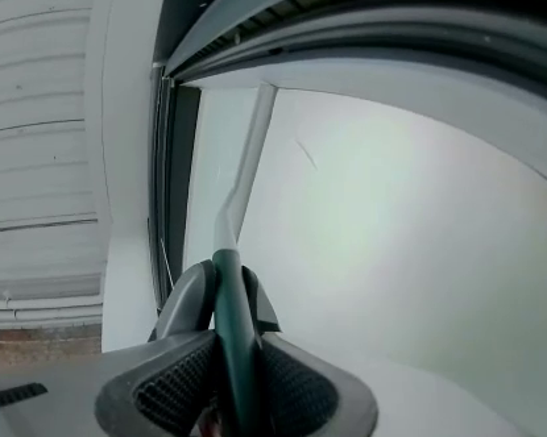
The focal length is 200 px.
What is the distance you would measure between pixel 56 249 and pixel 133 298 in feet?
4.247

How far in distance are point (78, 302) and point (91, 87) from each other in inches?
63.67

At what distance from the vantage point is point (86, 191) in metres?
1.094

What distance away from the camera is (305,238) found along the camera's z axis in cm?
23.0

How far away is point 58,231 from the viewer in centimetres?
106.3

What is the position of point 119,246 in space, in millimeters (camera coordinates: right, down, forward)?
(-886, 149, 933)

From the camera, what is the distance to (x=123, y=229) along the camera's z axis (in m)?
1.063

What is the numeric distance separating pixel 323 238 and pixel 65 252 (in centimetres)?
209.4

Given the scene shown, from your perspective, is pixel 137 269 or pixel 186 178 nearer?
pixel 186 178

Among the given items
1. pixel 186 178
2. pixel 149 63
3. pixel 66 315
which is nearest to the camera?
pixel 186 178

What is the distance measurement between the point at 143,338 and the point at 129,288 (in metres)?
0.277

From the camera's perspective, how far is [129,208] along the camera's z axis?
1127mm

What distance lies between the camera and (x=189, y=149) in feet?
1.499

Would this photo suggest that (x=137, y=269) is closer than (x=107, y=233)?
Yes

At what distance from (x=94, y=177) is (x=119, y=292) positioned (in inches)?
30.23

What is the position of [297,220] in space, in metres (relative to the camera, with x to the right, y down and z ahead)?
(0.028, 0.002, 0.237)

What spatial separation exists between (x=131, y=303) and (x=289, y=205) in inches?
34.54

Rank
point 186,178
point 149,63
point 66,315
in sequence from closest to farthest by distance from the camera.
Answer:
point 186,178 < point 149,63 < point 66,315

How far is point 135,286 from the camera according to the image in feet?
2.531

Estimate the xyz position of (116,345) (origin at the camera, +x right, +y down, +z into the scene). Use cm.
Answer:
(-58.6, 48.0, 51.8)

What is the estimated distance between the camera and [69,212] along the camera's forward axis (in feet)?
3.516

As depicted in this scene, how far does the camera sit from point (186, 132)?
42.9 cm
